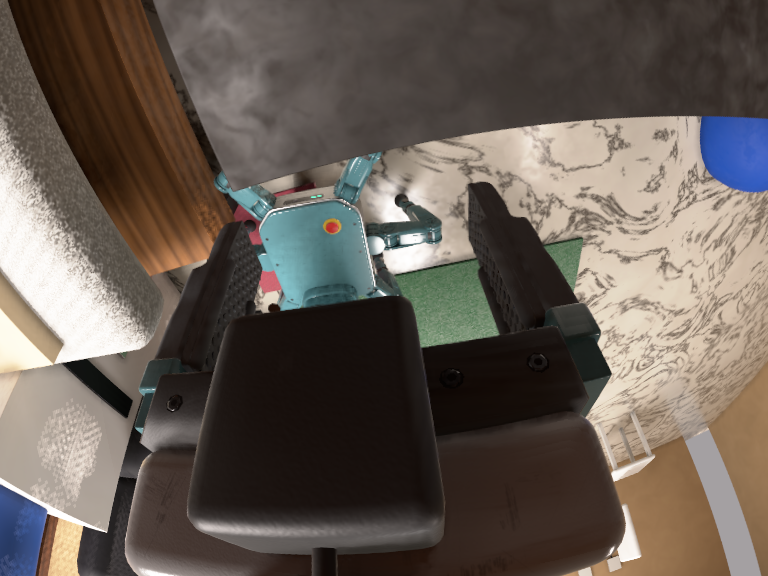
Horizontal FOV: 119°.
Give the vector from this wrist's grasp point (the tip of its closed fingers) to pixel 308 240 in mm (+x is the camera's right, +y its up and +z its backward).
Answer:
(-191, 101, -817)

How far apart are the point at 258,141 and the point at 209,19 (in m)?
0.121

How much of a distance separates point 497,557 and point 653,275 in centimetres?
201.4

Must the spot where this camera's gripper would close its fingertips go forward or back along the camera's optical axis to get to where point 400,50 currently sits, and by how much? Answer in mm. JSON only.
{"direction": "forward", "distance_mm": 100}

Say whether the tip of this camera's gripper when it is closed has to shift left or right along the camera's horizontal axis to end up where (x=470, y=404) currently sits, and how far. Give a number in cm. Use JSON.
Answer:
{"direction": "right", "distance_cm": 2.7}

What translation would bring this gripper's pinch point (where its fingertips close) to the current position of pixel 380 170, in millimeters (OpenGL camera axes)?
(0, 344, -972)

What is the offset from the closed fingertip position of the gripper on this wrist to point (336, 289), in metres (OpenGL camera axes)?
(-0.126, -0.030, -0.910)

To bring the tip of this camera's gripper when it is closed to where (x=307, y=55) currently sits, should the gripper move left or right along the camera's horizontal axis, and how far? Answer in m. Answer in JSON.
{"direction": "left", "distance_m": 0.050}

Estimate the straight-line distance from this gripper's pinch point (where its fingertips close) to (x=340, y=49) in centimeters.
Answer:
19.2

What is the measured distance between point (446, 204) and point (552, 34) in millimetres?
989

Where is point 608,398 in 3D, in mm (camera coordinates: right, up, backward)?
(1742, -857, -2424)

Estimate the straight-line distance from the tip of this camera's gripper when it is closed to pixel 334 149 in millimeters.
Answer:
189

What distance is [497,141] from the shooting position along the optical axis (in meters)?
1.073

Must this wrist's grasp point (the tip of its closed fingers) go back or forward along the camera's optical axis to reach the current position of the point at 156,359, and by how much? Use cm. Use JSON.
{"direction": "back", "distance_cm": 6.2}

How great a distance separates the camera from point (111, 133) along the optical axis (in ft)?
2.172

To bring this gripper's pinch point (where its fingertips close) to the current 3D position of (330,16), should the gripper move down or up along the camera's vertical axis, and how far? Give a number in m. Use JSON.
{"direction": "up", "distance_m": 0.185}

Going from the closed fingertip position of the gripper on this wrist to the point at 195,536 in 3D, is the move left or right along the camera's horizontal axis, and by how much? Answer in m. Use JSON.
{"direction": "left", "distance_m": 0.022}

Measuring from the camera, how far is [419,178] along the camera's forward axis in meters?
1.155

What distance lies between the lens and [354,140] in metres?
0.309

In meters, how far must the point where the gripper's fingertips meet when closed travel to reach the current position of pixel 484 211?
0.055
